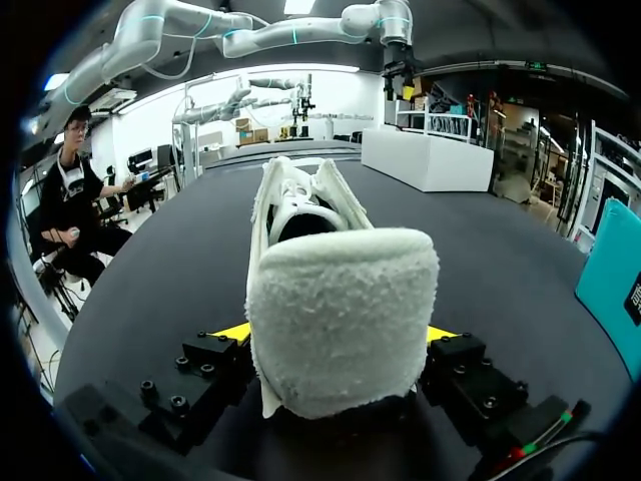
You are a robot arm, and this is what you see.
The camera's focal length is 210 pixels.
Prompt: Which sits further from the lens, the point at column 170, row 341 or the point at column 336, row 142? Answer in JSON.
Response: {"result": "point at column 336, row 142"}

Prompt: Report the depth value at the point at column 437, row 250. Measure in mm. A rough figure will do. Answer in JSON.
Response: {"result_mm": 250}

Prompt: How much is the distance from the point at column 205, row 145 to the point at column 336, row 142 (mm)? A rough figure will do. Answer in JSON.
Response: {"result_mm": 3149}

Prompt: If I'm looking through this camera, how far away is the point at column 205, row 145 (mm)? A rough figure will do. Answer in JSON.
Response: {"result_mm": 3317}

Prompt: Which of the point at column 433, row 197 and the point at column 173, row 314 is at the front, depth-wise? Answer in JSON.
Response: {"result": "point at column 173, row 314"}

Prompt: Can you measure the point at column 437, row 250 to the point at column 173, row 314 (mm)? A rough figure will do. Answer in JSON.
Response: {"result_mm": 309}

